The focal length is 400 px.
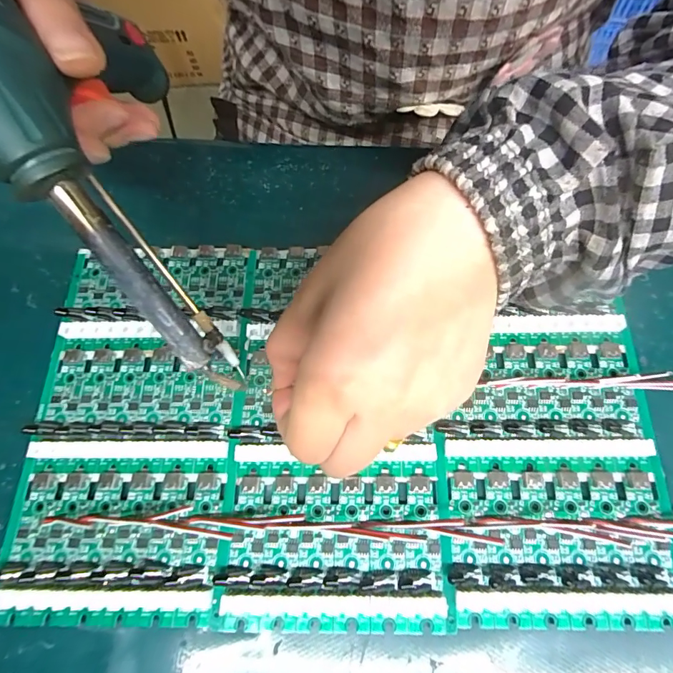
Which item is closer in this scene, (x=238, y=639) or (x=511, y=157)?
(x=511, y=157)

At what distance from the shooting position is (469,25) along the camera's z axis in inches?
6.97

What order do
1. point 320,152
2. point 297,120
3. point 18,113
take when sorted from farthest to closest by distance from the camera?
point 297,120 > point 320,152 > point 18,113

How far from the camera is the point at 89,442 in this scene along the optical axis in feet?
0.657

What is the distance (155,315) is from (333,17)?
0.156 metres

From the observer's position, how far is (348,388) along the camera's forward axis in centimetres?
13.1

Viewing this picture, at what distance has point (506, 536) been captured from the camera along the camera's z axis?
0.175 metres

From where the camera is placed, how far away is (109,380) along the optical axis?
21.5 centimetres

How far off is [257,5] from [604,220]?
0.188 m

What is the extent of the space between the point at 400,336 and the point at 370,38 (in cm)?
15.0

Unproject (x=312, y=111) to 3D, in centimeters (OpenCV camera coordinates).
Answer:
(-1.5, -14.6, 26.4)

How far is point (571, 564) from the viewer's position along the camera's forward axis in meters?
0.168

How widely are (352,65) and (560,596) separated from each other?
0.267 m

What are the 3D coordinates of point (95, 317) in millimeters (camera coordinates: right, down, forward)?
(-133, -10, 226)

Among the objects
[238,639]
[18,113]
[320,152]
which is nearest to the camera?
[18,113]

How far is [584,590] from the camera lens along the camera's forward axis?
162 mm

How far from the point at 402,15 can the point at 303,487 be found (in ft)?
0.716

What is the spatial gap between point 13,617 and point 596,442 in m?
0.276

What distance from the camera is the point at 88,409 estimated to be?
21.0 cm

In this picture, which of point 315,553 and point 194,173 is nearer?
point 315,553

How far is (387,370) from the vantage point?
13.5 centimetres

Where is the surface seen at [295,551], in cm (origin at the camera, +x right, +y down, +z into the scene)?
(-1.8, 9.8, 18.0)

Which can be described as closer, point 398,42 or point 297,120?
point 398,42
